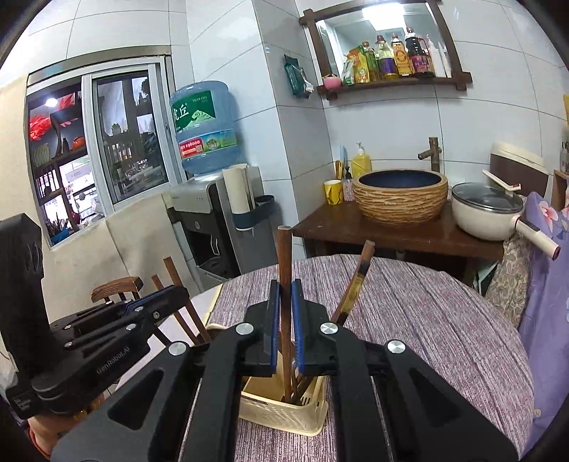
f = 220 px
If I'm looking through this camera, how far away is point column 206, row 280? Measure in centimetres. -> 103.3
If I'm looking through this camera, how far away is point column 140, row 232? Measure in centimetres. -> 82.9
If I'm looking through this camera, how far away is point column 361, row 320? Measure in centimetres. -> 37.4
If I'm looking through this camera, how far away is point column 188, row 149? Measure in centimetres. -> 75.9
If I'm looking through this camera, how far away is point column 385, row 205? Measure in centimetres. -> 63.9
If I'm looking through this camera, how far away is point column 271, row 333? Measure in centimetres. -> 7.8
